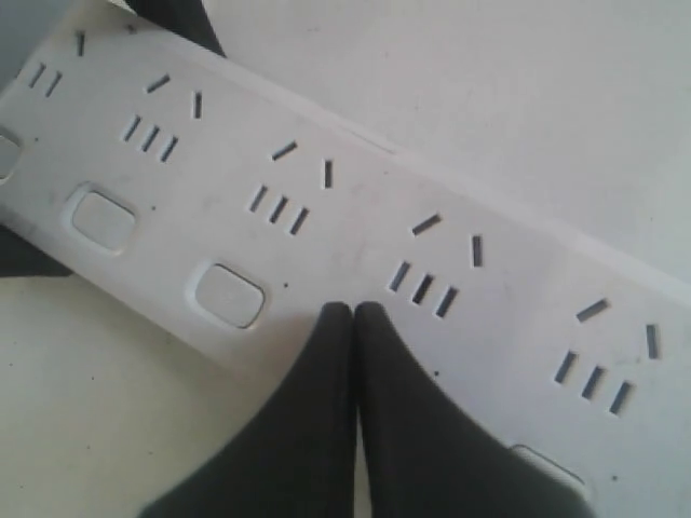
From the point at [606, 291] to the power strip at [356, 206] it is 5.5 centimetres.
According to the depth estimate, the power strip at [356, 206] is 12.0 centimetres from the camera.
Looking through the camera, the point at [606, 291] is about 11.1 centimetres away.
